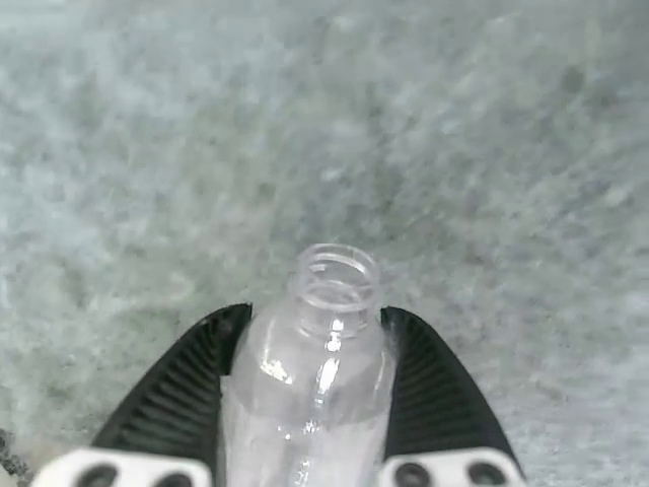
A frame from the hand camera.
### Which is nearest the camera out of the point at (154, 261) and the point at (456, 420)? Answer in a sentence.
The point at (456, 420) is the nearer one.

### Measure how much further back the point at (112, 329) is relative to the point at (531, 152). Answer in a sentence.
The gap is 2.5 centimetres.

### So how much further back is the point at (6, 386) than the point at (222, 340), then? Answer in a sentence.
Depth difference is 4.9 centimetres.

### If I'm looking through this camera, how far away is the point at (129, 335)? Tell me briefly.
About 15.0 centimetres.

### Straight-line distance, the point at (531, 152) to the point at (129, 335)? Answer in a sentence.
My estimate is 13.5 centimetres.

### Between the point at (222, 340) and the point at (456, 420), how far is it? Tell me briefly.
approx 5.6 centimetres

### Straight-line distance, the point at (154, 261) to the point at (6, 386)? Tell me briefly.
Somewhere around 7.6 centimetres.

